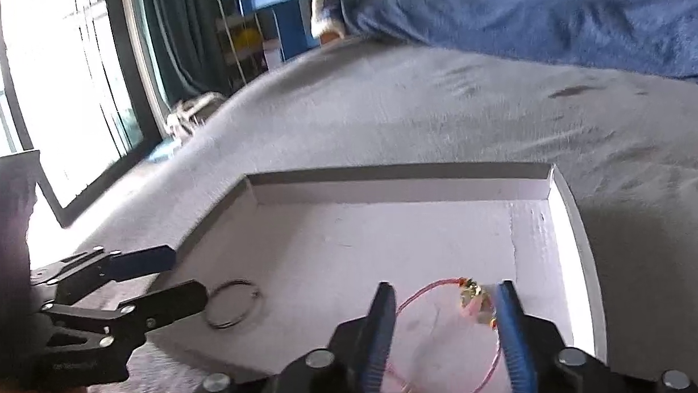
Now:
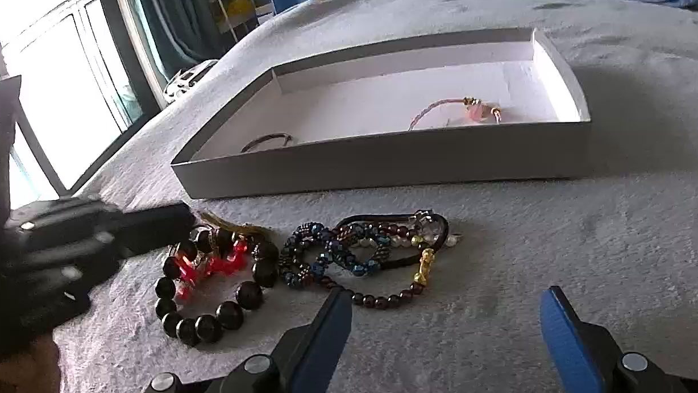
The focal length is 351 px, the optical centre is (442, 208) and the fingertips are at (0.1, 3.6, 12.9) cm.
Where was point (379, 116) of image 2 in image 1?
[360, 276]
